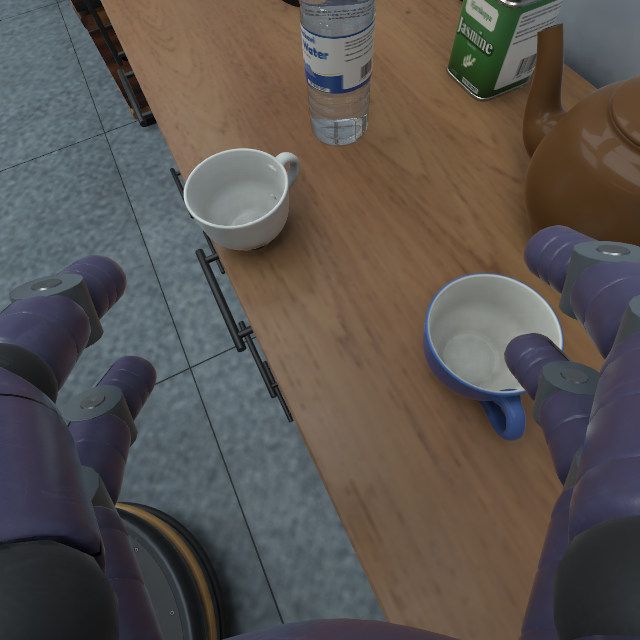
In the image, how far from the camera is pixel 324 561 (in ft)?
3.15

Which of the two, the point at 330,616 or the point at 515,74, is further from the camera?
the point at 330,616

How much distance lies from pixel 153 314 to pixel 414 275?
1134mm

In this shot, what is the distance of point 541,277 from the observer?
0.13 meters

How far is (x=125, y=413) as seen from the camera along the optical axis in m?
0.14

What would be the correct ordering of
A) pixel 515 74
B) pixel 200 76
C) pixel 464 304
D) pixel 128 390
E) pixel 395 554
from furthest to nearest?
pixel 200 76 > pixel 515 74 > pixel 464 304 > pixel 395 554 > pixel 128 390

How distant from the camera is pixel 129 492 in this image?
1055mm

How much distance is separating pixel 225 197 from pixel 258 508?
35.32 inches

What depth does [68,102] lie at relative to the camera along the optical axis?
1.78 meters

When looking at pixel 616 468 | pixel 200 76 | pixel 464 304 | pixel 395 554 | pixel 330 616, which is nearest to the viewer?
pixel 616 468

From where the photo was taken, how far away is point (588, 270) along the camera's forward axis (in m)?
0.11

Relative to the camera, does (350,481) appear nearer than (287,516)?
Yes

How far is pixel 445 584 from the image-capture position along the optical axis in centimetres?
24.9

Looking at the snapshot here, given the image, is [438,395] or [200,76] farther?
[200,76]

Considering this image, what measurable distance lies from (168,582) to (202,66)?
871mm

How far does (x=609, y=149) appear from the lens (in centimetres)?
25.2

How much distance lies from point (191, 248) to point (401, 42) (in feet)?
3.50

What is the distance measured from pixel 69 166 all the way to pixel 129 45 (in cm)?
136.0

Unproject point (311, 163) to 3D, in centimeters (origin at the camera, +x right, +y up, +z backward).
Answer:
(-0.9, 16.7, -41.2)

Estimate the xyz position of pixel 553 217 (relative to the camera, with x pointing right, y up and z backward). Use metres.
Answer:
(0.176, 0.077, -0.291)

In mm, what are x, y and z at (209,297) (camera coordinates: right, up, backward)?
(-371, 76, -1300)

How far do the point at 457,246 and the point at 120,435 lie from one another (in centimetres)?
31.8

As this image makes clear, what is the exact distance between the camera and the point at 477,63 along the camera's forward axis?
16.24 inches
